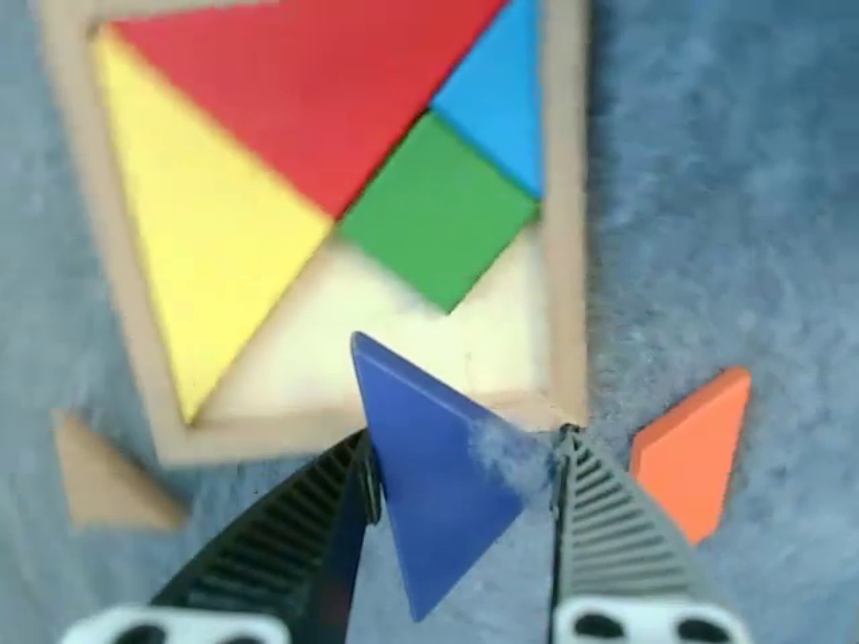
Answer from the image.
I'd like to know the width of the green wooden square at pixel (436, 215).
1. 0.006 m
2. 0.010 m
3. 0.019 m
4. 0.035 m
4

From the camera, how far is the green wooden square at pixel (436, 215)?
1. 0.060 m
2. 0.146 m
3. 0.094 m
2

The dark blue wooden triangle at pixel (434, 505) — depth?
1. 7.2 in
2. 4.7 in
2

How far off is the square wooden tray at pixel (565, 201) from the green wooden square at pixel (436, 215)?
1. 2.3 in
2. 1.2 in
2

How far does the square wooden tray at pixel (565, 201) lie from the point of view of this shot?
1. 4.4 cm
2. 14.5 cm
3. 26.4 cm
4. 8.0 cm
2

